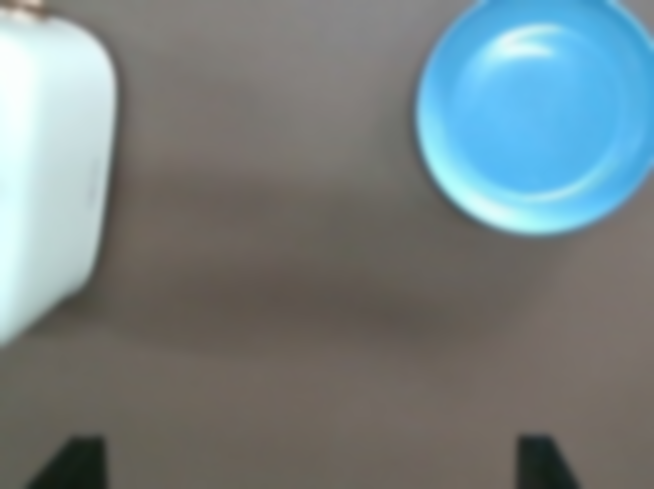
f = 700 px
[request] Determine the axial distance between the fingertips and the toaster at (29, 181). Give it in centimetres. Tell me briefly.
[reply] 27.1 cm more.
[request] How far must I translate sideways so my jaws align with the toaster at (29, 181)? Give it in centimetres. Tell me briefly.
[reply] Looks like 19.5 cm left.
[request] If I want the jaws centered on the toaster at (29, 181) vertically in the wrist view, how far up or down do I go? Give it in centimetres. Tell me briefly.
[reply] Moving 4.2 cm up aligns it.
